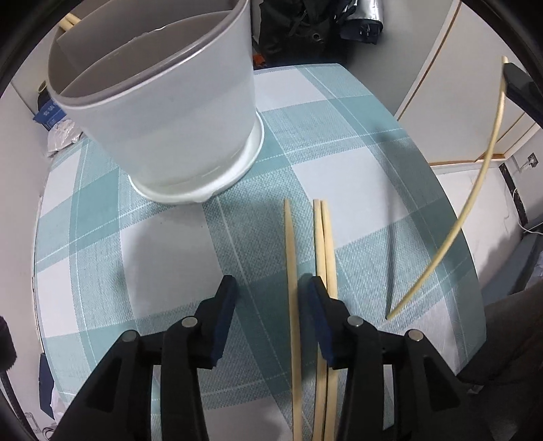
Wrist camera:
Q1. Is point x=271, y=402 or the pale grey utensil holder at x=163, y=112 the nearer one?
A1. The pale grey utensil holder at x=163, y=112

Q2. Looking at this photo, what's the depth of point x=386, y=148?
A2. 0.166 metres

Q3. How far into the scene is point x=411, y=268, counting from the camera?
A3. 0.131 metres

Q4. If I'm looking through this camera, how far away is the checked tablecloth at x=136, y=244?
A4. 0.133 metres

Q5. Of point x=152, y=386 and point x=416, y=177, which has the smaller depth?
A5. Point x=152, y=386

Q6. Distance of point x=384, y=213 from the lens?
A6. 0.145 metres

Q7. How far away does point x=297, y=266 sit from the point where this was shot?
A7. 0.131 metres

